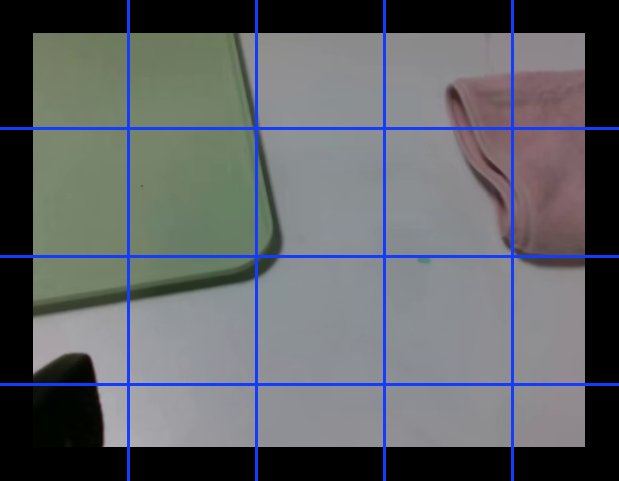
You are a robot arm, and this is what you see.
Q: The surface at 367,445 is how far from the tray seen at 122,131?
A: approx. 28.7 cm
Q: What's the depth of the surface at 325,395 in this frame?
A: approx. 36.0 cm
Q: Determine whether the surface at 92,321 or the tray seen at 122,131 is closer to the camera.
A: the surface at 92,321
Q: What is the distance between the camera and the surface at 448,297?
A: approx. 39.7 cm
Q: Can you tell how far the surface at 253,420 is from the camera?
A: approx. 35.2 cm
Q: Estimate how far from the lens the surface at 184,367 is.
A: approx. 36.7 cm
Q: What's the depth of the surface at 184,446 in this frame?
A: approx. 34.4 cm
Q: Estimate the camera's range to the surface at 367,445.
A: approx. 34.6 cm
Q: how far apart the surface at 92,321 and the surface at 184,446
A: approx. 10.0 cm
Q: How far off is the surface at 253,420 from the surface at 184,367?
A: approx. 5.4 cm
